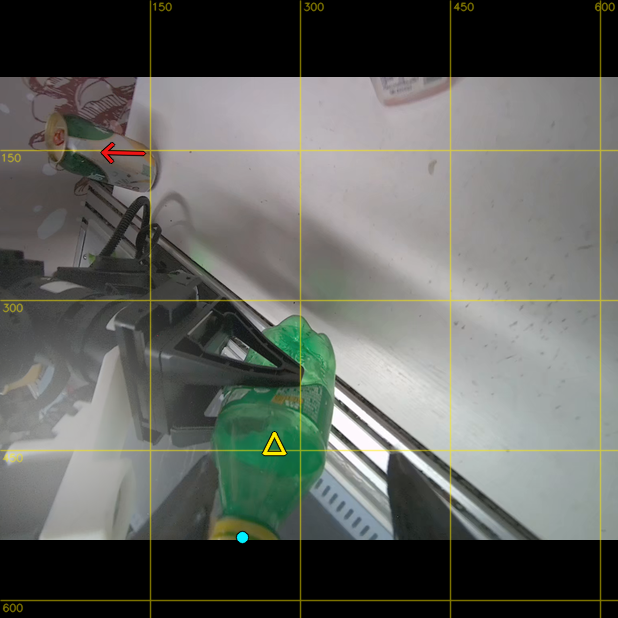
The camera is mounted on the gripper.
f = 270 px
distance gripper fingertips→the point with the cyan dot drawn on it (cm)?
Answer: 4.2 centimetres
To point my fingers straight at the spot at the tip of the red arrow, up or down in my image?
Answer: up
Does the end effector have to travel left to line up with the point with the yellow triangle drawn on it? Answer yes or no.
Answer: yes
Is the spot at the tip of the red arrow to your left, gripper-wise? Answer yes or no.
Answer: yes
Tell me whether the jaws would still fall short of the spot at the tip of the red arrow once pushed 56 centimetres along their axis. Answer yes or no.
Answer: no
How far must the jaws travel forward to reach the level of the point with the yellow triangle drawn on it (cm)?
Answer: 2.9 centimetres
